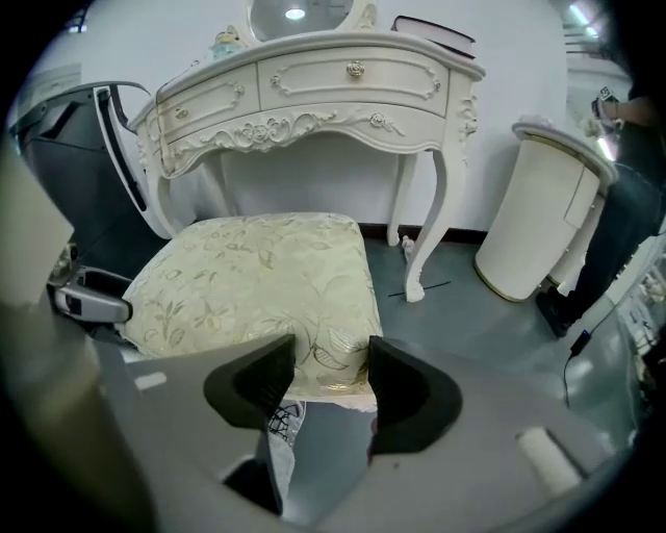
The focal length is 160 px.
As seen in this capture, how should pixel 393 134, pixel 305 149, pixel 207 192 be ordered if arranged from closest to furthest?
1. pixel 393 134
2. pixel 305 149
3. pixel 207 192

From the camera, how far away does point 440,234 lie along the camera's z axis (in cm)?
40.8

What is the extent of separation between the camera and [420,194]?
0.74m

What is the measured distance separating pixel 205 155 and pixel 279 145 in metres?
0.22

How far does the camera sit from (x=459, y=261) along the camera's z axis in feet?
2.57

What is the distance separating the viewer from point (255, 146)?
0.955ft

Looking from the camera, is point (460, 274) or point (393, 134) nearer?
point (393, 134)

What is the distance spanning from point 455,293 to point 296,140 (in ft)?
2.77

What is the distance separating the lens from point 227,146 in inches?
11.11

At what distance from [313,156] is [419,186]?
54.7 centimetres

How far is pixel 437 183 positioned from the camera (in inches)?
13.80

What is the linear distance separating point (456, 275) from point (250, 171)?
1.19 metres

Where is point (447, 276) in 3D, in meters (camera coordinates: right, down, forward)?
(0.581, 0.070, 0.708)

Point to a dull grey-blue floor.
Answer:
(489, 345)

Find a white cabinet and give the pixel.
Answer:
(536,209)

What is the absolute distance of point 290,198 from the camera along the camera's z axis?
78.4cm

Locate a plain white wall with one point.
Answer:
[520, 64]

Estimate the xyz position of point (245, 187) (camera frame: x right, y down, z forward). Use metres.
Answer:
(-0.482, -0.402, 0.736)

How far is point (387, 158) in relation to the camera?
63.1 centimetres

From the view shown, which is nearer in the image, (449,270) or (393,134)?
(393,134)
